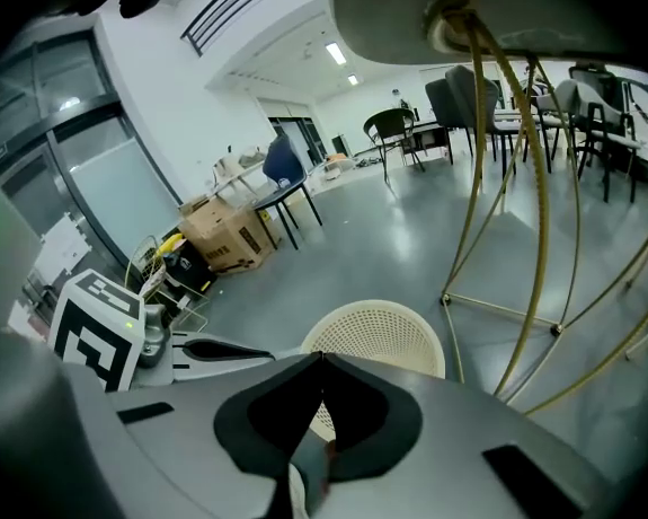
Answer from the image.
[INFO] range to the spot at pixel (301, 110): 482 cm.
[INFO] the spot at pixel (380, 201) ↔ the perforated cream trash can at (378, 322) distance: 137 cm.
